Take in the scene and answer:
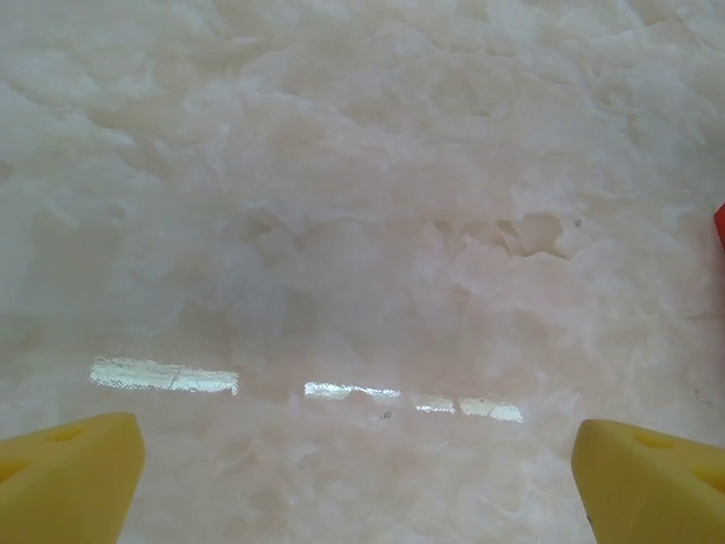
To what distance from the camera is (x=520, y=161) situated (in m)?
0.257

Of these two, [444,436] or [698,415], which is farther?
[698,415]

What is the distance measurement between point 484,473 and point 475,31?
0.253 meters

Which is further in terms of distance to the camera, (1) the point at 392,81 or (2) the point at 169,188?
(1) the point at 392,81

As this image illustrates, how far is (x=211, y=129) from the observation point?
229mm

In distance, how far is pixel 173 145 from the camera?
224 mm

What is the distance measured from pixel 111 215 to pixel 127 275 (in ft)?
0.101

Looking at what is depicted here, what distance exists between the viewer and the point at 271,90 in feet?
0.786

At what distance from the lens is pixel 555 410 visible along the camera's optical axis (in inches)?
9.00

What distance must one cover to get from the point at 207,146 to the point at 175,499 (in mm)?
166

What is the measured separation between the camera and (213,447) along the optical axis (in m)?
0.198

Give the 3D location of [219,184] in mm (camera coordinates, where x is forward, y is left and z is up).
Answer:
(224, 68, 46)

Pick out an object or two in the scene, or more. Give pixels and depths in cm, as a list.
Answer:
- red paper plane (719,227): 27.0 cm

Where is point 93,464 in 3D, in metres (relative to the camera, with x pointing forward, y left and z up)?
(0.078, 0.046, -0.033)

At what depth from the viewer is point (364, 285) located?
0.225m

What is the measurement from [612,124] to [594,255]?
0.089 m

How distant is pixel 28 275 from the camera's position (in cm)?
19.9
